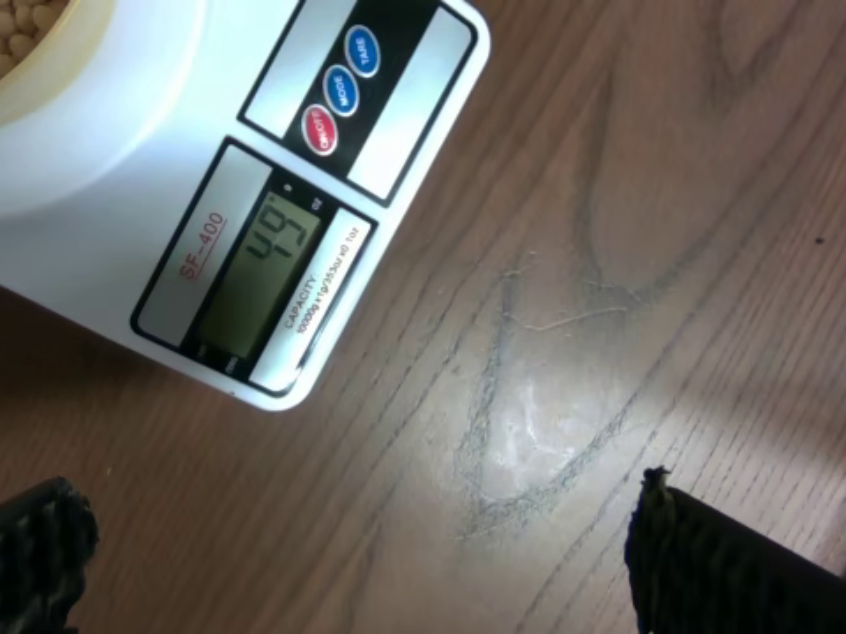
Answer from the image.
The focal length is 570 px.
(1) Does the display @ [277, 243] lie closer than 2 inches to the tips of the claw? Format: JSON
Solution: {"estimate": false}
